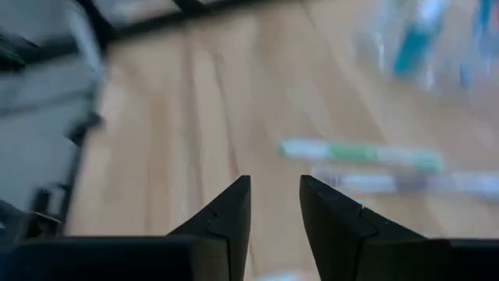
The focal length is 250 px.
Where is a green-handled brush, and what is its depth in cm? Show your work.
Pixel: (359, 153)
Edge pixels: (278, 145), (443, 162)
Size in the image = √((443 − 278)² + (162 − 145)²) = 166 px
Actual size ≈ 19.1 cm
Depth = focal length × actual size ÷ size in the image = 250 × 19.1 ÷ 166 = 28.8 cm
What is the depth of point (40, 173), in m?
0.38
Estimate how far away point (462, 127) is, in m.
0.30
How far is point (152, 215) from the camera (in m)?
0.31
